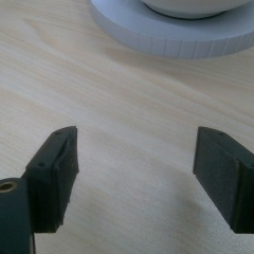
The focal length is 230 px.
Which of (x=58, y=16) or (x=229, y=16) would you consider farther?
(x=58, y=16)

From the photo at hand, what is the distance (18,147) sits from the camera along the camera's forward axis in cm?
13.5

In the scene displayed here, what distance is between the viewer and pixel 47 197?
0.211 ft

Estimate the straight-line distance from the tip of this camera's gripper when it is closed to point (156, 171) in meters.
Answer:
0.025

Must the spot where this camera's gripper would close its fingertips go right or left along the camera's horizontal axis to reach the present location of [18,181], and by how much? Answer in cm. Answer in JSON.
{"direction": "left", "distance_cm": 3.3}

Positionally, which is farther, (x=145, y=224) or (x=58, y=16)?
(x=58, y=16)

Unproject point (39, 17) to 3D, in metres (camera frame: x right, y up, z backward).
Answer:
(-0.078, 0.098, -0.200)

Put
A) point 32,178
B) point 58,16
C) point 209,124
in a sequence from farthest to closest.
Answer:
point 58,16 > point 209,124 > point 32,178

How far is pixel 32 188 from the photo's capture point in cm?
6.4

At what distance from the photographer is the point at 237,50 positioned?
0.546 ft

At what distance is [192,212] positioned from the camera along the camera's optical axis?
113 millimetres

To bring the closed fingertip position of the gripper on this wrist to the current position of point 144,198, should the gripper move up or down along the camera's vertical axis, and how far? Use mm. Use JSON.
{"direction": "down", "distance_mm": 30}

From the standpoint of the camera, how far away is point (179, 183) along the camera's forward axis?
121 millimetres

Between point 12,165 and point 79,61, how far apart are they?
3.43 inches

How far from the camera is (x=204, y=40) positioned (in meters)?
0.156

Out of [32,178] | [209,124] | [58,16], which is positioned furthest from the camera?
[58,16]

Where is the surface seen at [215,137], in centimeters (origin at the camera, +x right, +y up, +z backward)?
(3.3, -0.4, -8.9)

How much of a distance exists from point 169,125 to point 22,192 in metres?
0.098

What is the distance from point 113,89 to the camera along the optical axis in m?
0.155

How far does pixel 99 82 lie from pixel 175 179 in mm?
81

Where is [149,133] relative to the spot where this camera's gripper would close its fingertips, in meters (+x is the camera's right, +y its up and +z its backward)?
(0.010, 0.002, -0.024)

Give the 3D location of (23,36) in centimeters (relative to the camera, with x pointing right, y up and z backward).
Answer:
(-8.6, 7.6, -18.8)

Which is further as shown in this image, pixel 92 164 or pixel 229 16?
pixel 229 16

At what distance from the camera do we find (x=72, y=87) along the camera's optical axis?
0.157 meters

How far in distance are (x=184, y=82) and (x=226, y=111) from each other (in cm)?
3.2

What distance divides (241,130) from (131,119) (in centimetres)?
6.4
